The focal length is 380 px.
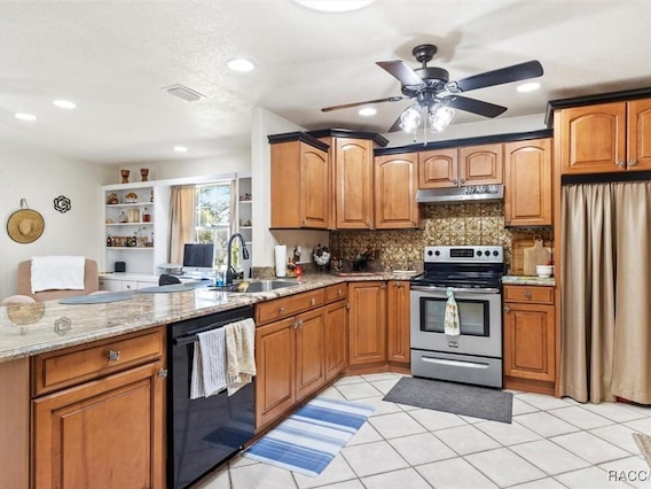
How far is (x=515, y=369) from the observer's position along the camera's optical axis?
10.7 feet

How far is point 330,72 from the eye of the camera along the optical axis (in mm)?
2754

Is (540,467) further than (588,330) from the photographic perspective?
No

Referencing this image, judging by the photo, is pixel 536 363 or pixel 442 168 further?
pixel 442 168

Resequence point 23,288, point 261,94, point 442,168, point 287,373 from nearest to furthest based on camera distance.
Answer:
point 287,373 < point 261,94 < point 442,168 < point 23,288

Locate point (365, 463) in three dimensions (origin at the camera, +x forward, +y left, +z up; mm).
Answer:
(2217, -228, -1259)

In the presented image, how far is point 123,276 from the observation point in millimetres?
5878

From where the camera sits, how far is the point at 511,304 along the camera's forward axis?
326cm

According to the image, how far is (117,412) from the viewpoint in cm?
157

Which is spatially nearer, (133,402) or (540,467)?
(133,402)

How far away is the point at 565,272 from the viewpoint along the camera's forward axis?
3116 mm

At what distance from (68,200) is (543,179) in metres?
6.19

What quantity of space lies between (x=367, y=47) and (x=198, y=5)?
1.00 m

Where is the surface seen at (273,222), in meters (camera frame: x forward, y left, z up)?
(3.56, 0.48, 0.21)

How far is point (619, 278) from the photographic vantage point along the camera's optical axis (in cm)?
298

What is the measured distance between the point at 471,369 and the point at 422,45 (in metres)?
2.59

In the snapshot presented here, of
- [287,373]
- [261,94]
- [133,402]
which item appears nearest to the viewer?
[133,402]

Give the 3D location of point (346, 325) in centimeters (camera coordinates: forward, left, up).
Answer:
(362, -20, -76)

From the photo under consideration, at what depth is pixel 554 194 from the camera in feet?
10.5

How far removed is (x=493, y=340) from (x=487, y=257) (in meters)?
0.87

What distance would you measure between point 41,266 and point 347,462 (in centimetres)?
480

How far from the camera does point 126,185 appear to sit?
19.6ft

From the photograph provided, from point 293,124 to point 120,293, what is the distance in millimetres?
2340
